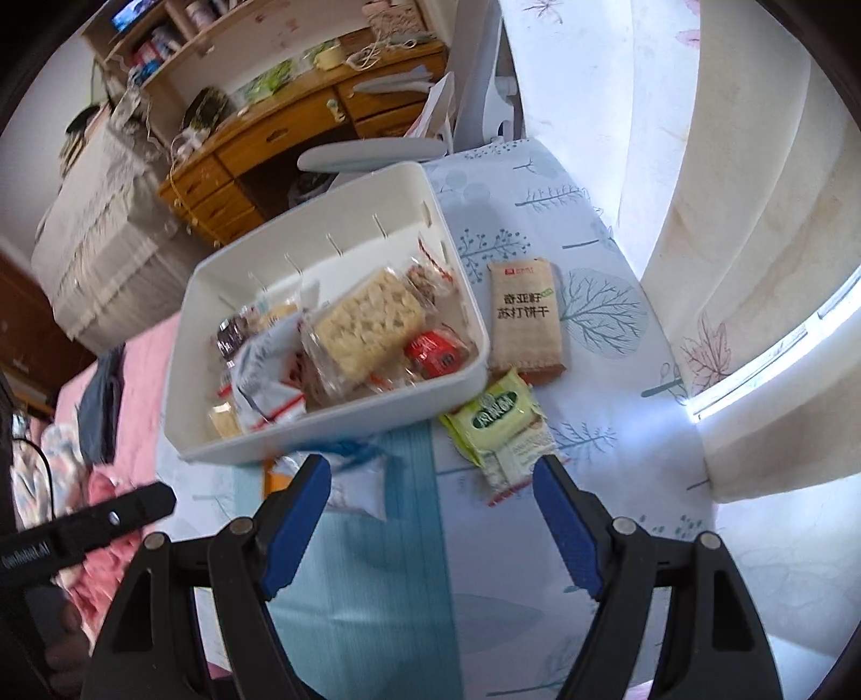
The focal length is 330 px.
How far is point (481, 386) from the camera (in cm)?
23.4
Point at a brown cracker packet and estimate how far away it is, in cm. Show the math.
Location: (525, 318)
Edge pixels: (491, 319), (559, 316)
Span in pixels = √((559 - 491)² + (319 - 316)²) = 68 px
True span ≈ 5.9 cm
Depth = focal length · true span / span in pixels = 330 · 5.9 / 68 = 28.6 cm
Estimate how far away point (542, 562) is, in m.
0.209
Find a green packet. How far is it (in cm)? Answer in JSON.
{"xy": [498, 415], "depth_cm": 23.2}
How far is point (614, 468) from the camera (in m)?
0.220
